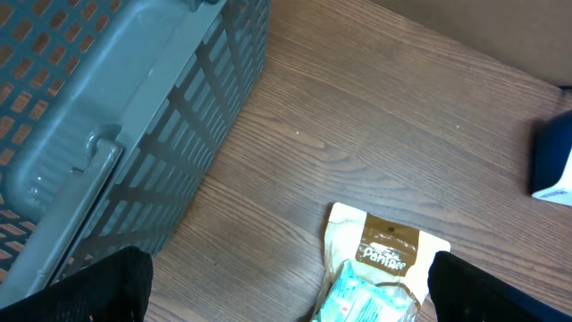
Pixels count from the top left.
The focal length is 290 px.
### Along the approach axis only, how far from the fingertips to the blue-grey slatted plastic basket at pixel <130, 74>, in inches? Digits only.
14.5

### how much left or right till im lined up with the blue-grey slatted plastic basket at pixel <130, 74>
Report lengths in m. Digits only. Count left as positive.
0.233

